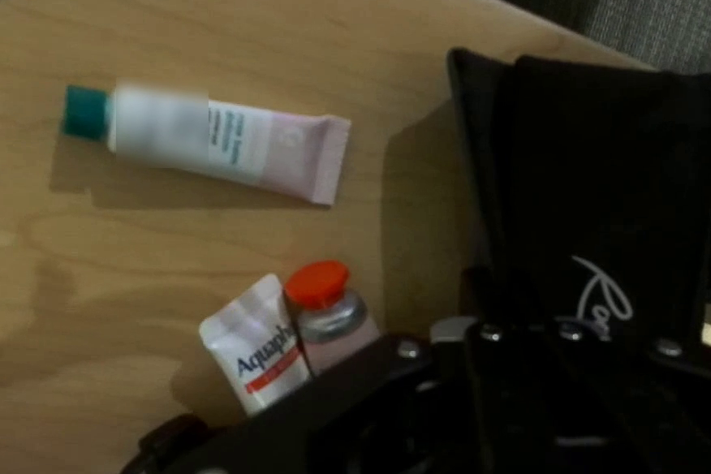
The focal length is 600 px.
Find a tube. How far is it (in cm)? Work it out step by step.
Position in the image: (236, 142)
Opposite edges: (66, 102), (341, 164)
Apparent size = sqrt((341 - 66)**2 + (164 - 102)**2) = 282 px
True size ~ 6.7 cm
Depth = focal length * true size / apparent size = 600 * 6.7 / 282 = 14.3 cm
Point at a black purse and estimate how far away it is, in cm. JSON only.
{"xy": [609, 152], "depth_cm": 16.5}
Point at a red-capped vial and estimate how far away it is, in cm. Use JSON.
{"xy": [333, 316], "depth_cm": 16.2}
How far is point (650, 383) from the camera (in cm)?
10.3
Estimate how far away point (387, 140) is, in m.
0.17
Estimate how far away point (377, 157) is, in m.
0.17
